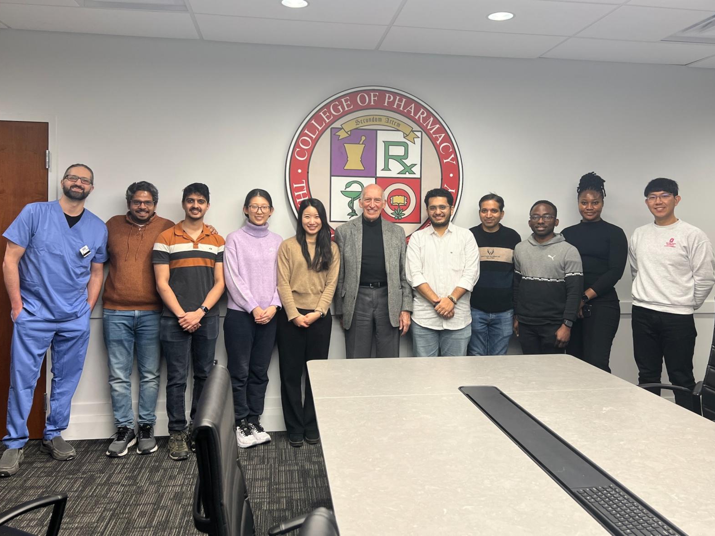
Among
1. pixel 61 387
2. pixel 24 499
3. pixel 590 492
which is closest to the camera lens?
pixel 590 492

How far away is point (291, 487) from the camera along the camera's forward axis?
2980 mm

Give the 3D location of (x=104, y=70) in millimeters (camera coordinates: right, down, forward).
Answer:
(-1694, -1321, 3585)

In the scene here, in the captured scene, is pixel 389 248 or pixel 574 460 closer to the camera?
pixel 574 460

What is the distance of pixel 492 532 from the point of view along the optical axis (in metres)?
1.13

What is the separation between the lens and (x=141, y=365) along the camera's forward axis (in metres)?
3.53

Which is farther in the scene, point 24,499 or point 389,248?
point 389,248

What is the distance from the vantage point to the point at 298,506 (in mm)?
2771

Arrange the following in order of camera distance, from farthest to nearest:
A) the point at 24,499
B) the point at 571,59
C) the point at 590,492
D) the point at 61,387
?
the point at 571,59 → the point at 61,387 → the point at 24,499 → the point at 590,492

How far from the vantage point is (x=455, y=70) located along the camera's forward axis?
13.0 feet

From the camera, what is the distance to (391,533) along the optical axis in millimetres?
1114

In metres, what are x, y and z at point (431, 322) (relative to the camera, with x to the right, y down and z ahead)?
(0.50, 0.37, 3.65)

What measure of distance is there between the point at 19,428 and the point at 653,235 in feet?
13.7

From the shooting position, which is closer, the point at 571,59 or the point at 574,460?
the point at 574,460

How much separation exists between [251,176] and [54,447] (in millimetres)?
2138

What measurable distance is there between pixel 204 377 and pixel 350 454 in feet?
7.49

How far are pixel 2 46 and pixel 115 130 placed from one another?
33.6 inches

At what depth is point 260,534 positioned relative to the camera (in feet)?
8.27

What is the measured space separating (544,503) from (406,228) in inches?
111

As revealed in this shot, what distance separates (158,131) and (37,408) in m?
2.03

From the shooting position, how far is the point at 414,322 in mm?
3698

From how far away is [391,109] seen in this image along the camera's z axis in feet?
12.7

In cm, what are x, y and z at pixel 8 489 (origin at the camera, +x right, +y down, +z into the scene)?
(-189, 120, 290)
